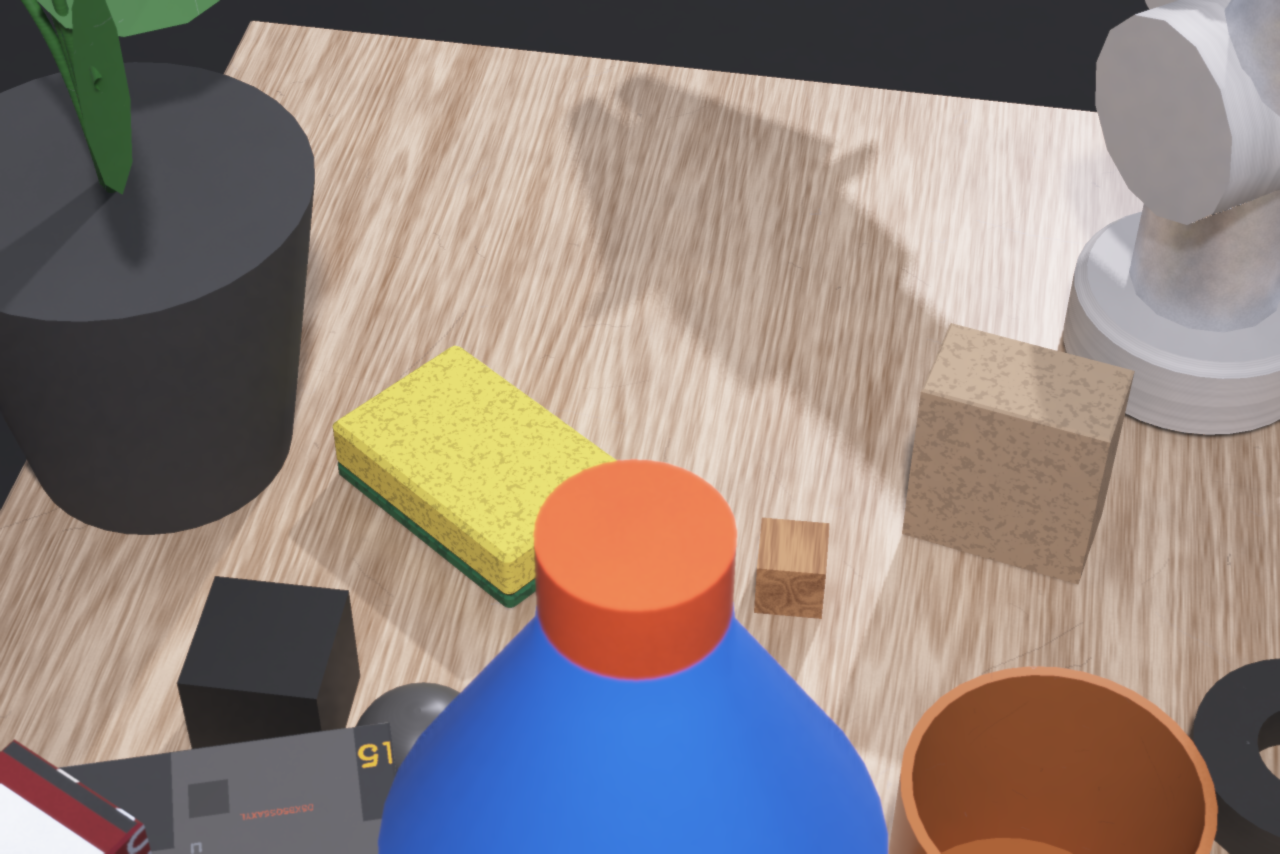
> How far from the box located at column 1014, row 451 is the cube located at column 791, row 568? Roughly is fine. Answer in a sentence.
Measured point to point, the cube located at column 791, row 568 and the box located at column 1014, row 451 are 8cm apart.
> From this vantage point, how far off is the box located at column 1014, row 451? Roughly is fine. Answer in a sentence.
In this image, the depth of the box located at column 1014, row 451 is roughly 70cm.
> Which of the spot at column 705, row 570 and the cube located at column 791, row 568 is at the front, depth-wise? Answer in a sentence.
Weighing the spot at column 705, row 570 against the cube located at column 791, row 568 for camera distance, the nearer is the spot at column 705, row 570.
> Determine whether the sponge located at column 463, row 466 is positioned at a distance of less than 50cm from the camera.
Nope.
